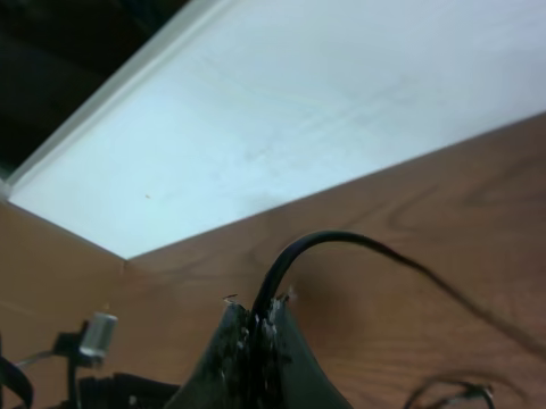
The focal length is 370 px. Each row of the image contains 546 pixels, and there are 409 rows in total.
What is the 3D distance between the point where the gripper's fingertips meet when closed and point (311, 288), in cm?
51.0

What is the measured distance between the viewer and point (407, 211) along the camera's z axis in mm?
554

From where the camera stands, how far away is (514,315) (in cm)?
40.5

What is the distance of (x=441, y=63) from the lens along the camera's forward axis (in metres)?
0.460

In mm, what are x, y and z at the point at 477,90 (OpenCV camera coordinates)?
(260, -146, 484)

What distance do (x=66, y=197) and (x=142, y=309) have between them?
0.321 m

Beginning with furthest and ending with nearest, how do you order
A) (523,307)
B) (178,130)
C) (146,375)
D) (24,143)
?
(24,143), (146,375), (178,130), (523,307)

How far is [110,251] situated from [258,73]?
78.0 cm

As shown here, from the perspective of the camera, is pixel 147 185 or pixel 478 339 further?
pixel 147 185

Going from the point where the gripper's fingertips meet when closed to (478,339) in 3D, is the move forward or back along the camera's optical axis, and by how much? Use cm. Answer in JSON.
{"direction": "forward", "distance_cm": 31.9}

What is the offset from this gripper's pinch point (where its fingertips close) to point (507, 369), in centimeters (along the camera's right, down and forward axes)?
(24.2, 13.3, 28.9)

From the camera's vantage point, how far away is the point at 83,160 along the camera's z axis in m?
0.711

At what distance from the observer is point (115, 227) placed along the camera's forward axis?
920mm

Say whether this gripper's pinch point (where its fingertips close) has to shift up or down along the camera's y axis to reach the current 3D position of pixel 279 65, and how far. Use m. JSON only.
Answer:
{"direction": "up", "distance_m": 0.219}

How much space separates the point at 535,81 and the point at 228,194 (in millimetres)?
510

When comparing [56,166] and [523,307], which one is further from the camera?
[56,166]

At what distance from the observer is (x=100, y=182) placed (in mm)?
767

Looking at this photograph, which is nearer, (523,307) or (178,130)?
(523,307)

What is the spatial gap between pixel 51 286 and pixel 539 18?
1.062 metres

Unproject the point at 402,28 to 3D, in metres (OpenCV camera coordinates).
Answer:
(0.148, -0.203, 0.432)

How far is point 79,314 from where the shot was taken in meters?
0.935

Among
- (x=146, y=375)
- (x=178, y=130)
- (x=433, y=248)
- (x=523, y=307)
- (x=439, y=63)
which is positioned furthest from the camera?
(x=146, y=375)

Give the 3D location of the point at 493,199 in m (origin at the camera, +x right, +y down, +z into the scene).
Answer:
(0.279, -0.007, 0.484)

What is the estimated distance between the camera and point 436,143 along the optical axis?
56.4cm

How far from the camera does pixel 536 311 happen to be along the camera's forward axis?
395 mm

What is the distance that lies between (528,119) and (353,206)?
0.870 feet

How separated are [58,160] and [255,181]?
16.02 inches
